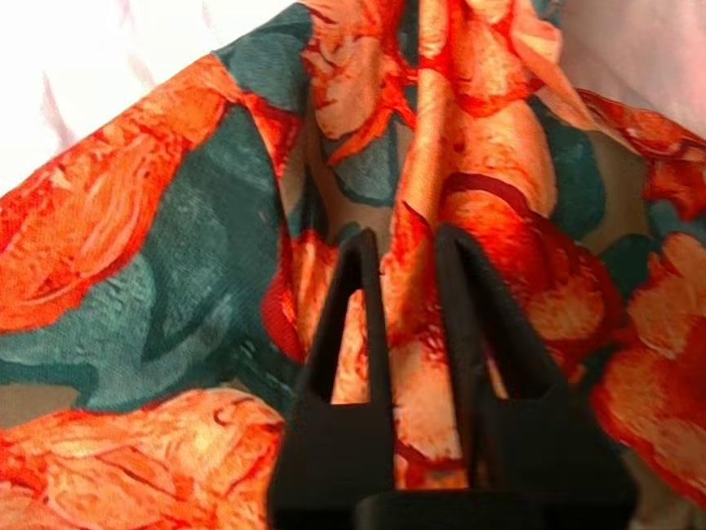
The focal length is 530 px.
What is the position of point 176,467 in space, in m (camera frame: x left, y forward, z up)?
(0.054, 0.161, -0.061)

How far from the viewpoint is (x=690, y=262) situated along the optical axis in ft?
0.688

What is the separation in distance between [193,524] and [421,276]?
4.03 inches

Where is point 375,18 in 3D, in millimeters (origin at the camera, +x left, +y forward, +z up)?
(-8, 178, 83)

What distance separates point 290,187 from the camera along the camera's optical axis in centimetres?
16.0

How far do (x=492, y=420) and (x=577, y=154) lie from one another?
0.501 ft

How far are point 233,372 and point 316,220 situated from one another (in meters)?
0.055

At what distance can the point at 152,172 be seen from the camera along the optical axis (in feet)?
0.498

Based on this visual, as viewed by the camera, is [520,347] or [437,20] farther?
[437,20]

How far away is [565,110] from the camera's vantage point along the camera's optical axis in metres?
0.201

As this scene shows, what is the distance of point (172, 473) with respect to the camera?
0.160m

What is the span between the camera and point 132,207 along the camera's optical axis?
154mm

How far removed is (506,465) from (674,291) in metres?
0.170

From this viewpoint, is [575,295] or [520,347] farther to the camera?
[575,295]

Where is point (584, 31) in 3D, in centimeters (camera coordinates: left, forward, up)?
(-10.8, 24.4, 10.9)

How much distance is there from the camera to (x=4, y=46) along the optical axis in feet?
0.618

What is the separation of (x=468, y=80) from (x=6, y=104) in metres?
0.162

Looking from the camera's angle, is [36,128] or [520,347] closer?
[520,347]

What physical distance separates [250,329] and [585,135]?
14.7 cm

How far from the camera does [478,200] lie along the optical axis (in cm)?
18.9

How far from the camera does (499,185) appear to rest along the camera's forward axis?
190 mm
